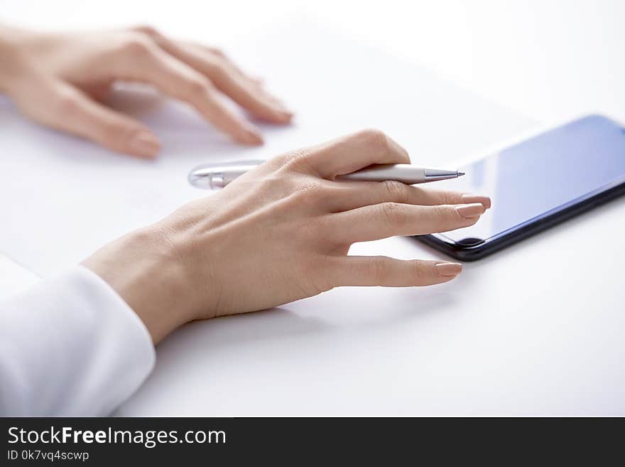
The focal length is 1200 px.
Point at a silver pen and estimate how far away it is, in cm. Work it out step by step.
Location: (361, 175)
Edge pixels: (189, 173), (464, 173)
Size in the image = 464 - 189 = 275 px
True size ≈ 13.7 cm
Distance = focal length * true size / size in the image = 1200 * 13.7 / 275 = 59.8 cm
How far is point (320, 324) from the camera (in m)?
0.56
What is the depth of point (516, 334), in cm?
55.0
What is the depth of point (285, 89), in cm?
77.7
